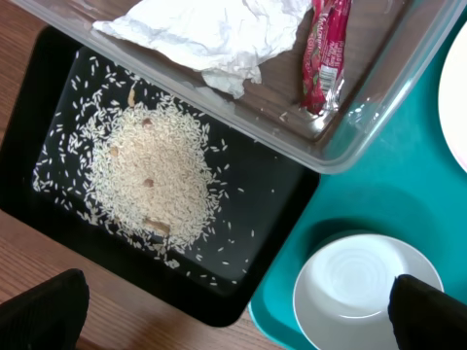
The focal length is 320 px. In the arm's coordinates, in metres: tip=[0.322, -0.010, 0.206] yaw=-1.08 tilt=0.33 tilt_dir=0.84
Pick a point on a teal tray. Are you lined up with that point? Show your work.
Teal tray: at (407, 195)
Spot straight below the gripper: (267, 175)
Gap right in the image ~ 0.129 m
Gap up in the image ~ -0.016 m
Image right, in the arm's axes = (cos(yaw), sin(yaw)) = (cos(-1.08), sin(-1.08)) = (0.471, -0.882)
Image up, in the arm's axes = (-sin(yaw), cos(yaw)) = (0.882, 0.471)
Move = gap right * image right + gap up * image up = 0.129 * (0.471, -0.882) + (-0.016) * (0.882, 0.471) = (0.047, -0.121) m
Goal = tip + move = (0.322, -0.010) + (0.047, -0.121) = (0.369, -0.131) m
Length of the move = sqrt(0.047**2 + (-0.121)**2) = 0.130 m
Lined up (within 0.02 m)? 0.130 >= 0.02, so no
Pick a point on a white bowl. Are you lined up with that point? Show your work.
White bowl: at (348, 273)
Spot straight below the gripper: (267, 175)
Gap right in the image ~ 0.081 m
Gap up in the image ~ -0.093 m
Image right, in the arm's axes = (cos(yaw), sin(yaw)) = (cos(-1.08), sin(-1.08)) = (0.471, -0.882)
Image up, in the arm's axes = (-sin(yaw), cos(yaw)) = (0.882, 0.471)
Move = gap right * image right + gap up * image up = 0.081 * (0.471, -0.882) + (-0.093) * (0.882, 0.471) = (-0.044, -0.115) m
Goal = tip + move = (0.322, -0.010) + (-0.044, -0.115) = (0.278, -0.125) m
Length of the move = sqrt((-0.044)**2 + (-0.115)**2) = 0.123 m
Lined up (within 0.02 m)? 0.123 >= 0.02, so no
